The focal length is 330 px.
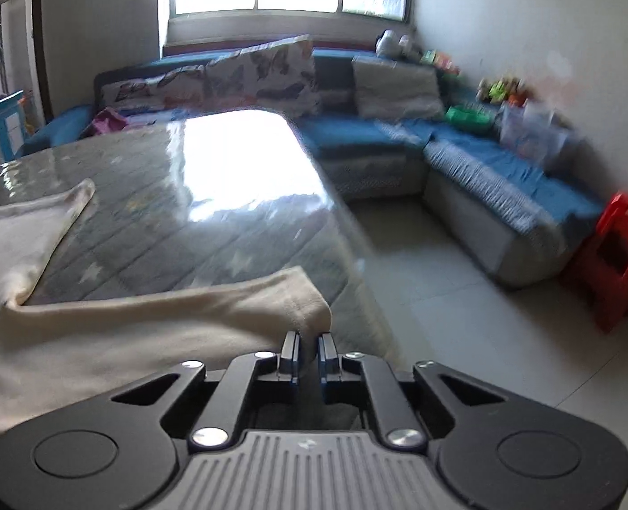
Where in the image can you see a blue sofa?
(509,183)

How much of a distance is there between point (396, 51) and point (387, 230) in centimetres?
133.4

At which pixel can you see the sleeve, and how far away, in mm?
(151, 335), 164 mm

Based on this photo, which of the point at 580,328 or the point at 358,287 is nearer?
the point at 358,287

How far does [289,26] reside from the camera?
2.178 metres

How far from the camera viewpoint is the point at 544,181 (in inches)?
49.14

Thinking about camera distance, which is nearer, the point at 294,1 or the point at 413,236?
the point at 413,236

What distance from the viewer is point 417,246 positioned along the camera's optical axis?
144.3 centimetres

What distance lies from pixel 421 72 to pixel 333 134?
2.992ft

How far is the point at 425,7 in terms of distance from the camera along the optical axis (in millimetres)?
2161

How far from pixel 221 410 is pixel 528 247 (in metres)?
1.299

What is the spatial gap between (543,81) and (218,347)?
2.149 m

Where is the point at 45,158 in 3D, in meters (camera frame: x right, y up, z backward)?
(-0.500, 0.184, -0.450)

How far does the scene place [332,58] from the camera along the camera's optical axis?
178.5 centimetres

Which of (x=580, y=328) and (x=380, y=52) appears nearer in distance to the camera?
(x=580, y=328)

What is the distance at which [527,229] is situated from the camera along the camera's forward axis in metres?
1.015

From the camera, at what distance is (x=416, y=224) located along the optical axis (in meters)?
1.586

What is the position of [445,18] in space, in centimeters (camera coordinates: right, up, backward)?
(105.4, 188.7, -199.9)

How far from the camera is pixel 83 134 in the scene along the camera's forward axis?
4.157 feet
